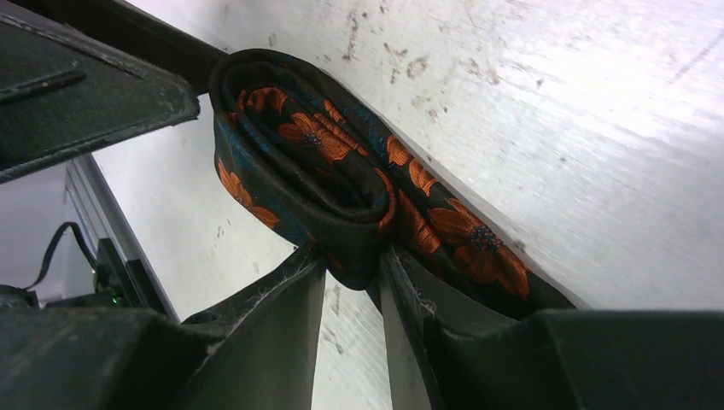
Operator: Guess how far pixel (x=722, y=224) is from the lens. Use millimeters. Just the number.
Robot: 89
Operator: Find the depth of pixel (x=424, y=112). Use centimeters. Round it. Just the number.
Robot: 14
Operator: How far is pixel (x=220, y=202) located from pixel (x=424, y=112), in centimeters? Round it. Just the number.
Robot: 17
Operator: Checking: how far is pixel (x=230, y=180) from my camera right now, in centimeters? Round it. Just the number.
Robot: 16
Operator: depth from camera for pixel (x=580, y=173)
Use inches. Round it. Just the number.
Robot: 4
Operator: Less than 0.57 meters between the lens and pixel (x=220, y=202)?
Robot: yes
